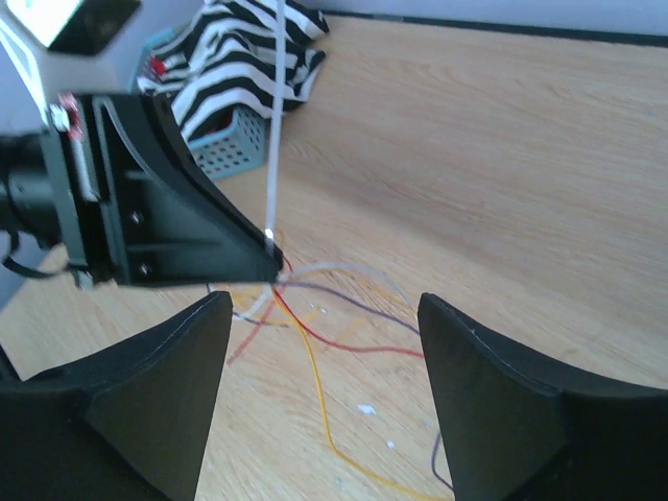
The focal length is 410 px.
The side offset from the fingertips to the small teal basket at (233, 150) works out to 5 inches to the left.
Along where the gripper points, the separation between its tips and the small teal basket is 14 inches.
